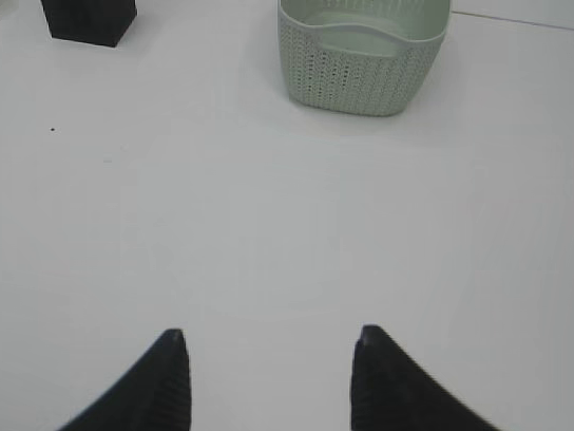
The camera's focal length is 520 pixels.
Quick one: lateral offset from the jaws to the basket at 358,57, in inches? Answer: Right by 3.3 inches.
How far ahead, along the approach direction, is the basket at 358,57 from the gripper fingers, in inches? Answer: Approx. 14.4 inches.
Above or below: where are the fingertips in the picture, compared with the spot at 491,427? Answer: Above.
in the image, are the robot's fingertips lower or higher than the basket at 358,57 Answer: Lower.
